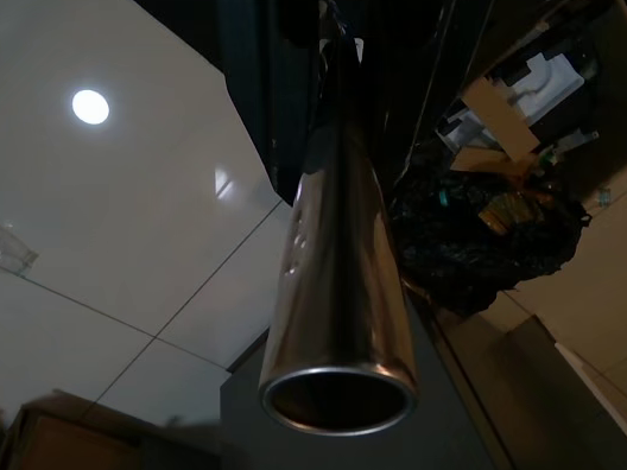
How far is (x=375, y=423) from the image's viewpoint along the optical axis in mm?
68

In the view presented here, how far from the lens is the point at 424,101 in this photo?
0.239 ft

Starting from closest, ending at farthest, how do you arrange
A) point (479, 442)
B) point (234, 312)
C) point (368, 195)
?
1. point (368, 195)
2. point (479, 442)
3. point (234, 312)

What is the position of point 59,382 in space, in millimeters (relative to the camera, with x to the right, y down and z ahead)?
(-562, 328, 1003)

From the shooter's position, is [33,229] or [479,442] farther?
[33,229]

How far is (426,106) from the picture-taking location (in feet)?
0.246

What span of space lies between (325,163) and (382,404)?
34mm

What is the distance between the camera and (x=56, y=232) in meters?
0.817

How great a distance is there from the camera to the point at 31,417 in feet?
3.326

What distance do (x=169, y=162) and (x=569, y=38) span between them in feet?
1.983

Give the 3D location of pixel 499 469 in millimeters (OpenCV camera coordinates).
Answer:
(215, 272, 543)

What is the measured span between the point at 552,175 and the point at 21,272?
930 mm

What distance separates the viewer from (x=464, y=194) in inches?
27.49

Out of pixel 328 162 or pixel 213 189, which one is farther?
pixel 213 189

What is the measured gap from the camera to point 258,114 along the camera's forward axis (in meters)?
0.073

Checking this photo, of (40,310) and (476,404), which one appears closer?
(476,404)

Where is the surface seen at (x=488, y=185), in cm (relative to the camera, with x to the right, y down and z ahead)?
(25.3, -7.0, 70.2)

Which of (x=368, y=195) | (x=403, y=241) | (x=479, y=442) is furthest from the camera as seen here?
(x=403, y=241)

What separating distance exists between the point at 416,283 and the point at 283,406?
77.7 cm

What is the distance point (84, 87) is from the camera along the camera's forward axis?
71.9 cm

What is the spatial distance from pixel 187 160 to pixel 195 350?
1.443 ft

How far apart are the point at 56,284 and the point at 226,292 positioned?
0.322 m

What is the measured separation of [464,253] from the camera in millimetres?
714
